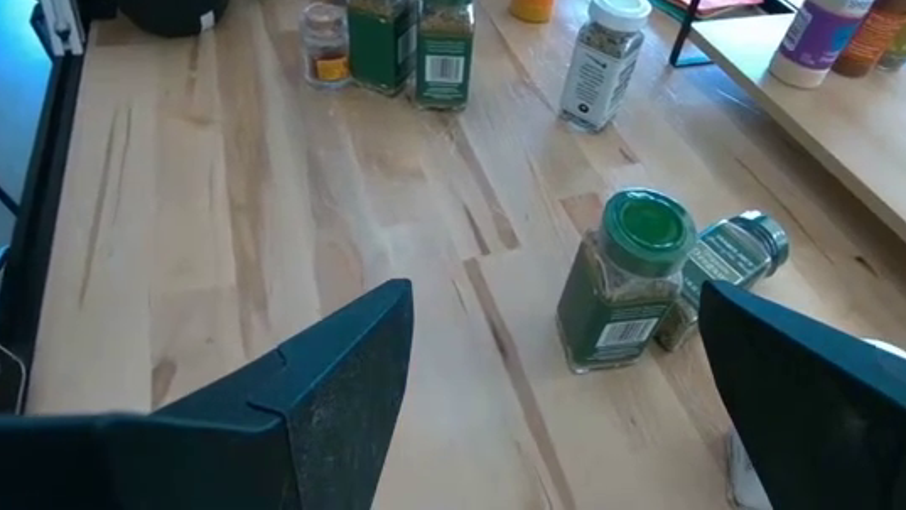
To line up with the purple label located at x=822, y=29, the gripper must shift right.
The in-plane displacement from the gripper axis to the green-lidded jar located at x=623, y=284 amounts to 4.3 cm to the right and 6.6 cm down.
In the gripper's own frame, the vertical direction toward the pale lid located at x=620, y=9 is up.
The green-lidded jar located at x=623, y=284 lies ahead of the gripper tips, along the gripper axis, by 13.0 cm.
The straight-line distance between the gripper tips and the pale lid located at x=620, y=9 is 33.8 cm.
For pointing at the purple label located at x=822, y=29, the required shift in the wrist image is up.
